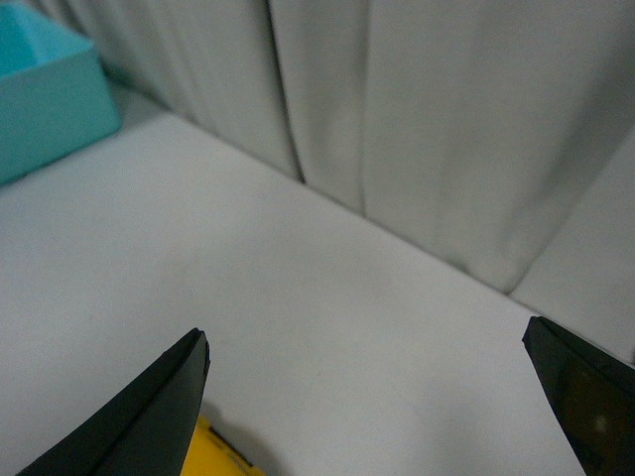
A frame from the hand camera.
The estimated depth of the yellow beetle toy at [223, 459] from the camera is 252 millimetres.
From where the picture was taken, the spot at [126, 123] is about 535 millimetres away.
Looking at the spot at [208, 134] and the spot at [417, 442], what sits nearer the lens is the spot at [417, 442].
